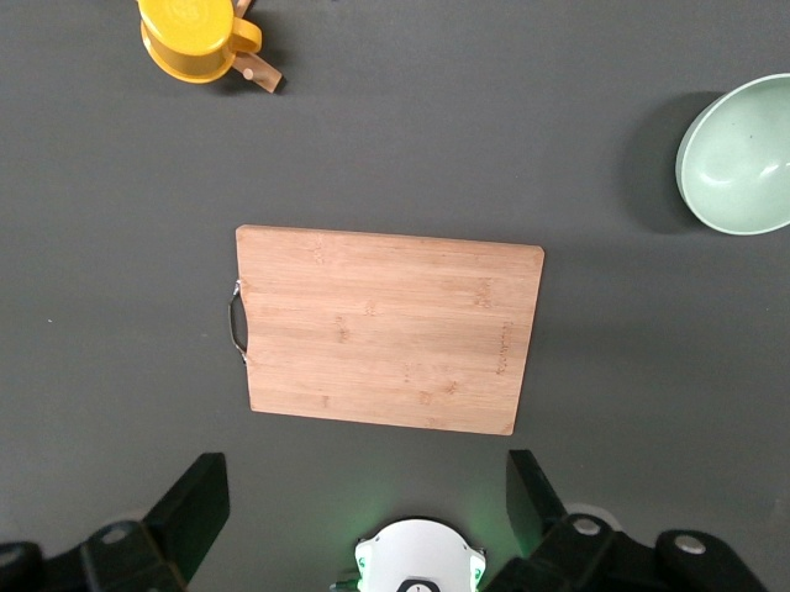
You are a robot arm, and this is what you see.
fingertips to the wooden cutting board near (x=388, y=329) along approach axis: 38.3 cm
